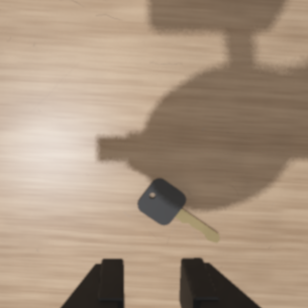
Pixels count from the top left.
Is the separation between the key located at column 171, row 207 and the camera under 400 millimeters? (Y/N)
Y.

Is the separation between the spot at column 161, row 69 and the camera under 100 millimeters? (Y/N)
N.

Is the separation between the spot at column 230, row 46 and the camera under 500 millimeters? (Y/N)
Y.

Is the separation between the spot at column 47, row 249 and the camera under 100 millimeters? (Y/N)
N.

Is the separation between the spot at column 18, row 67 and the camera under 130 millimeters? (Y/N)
N.

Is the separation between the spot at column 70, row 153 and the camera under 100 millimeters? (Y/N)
N.

